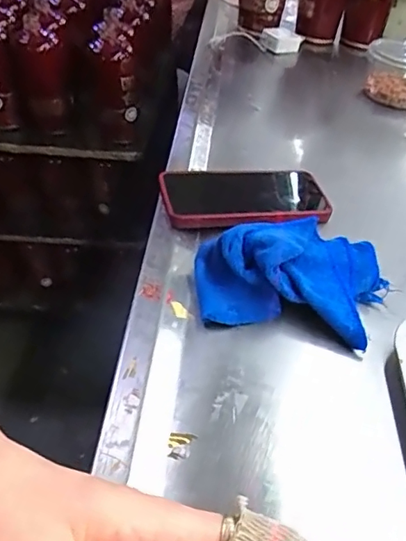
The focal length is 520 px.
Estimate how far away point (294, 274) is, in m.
0.407
